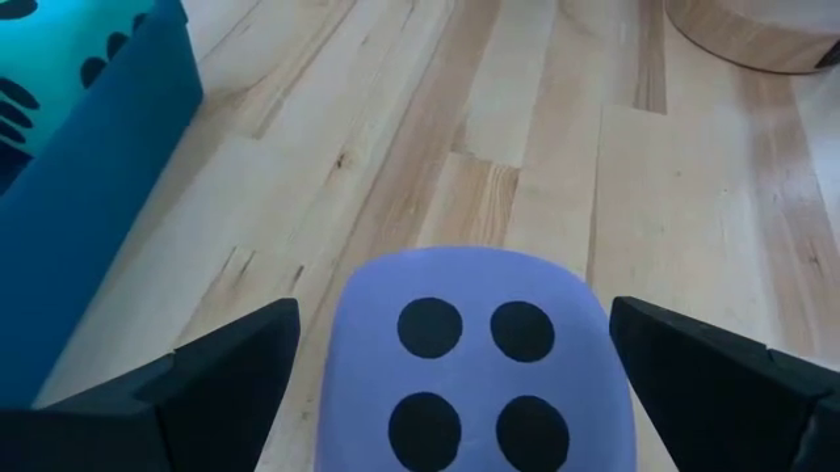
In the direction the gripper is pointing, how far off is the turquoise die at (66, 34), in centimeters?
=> approximately 10.1 cm
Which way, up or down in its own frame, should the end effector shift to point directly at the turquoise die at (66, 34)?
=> up
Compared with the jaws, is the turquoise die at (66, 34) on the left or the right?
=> left
